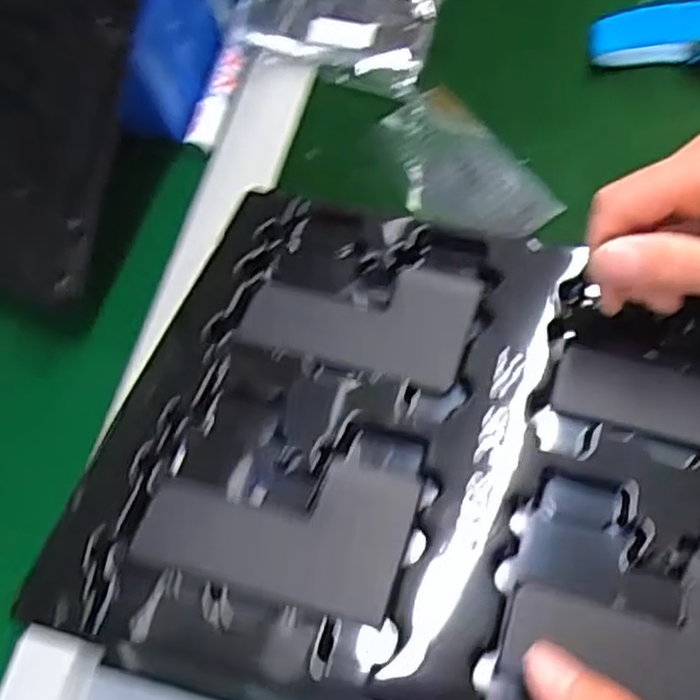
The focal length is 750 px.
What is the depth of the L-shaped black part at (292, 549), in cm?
27.7
